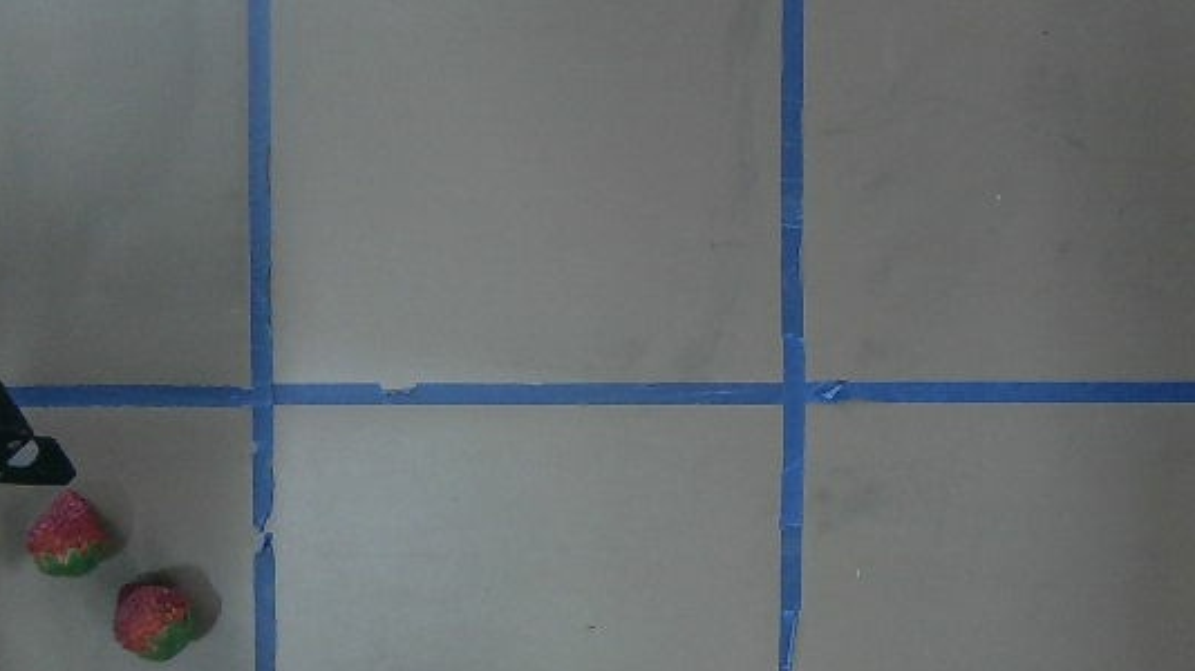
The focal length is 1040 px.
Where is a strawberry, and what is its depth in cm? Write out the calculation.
Pixel: (66, 540)
Edge pixels: (47, 510), (88, 571)
Apparent span = sqrt((88 - 47)^2 + (571 - 510)^2) = 73 px
True span: about 3.2 cm
Depth = focal length * true span / apparent span = 1040 * 3.2 / 73 = 45.6 cm
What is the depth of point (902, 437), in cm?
47.7
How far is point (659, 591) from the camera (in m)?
0.48
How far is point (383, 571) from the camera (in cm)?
47.9
